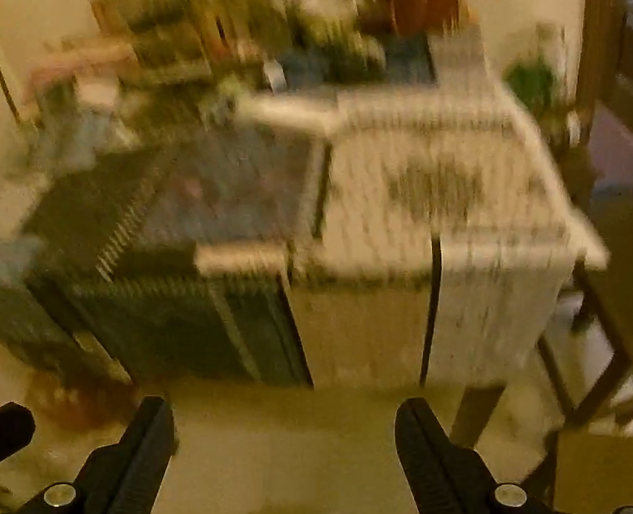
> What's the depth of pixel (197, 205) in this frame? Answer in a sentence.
The depth is 45.5 cm.
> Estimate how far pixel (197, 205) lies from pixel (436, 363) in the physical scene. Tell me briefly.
Roughly 30.6 cm in a straight line.
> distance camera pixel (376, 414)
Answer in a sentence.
It's 96.2 cm away.
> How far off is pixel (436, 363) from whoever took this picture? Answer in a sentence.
The depth is 46.1 cm.
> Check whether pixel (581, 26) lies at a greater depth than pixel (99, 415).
No
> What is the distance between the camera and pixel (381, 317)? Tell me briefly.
Somewhere near 40.8 cm.
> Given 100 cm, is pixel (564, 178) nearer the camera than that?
Yes
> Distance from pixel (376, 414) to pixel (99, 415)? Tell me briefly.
Close to 68.4 cm.
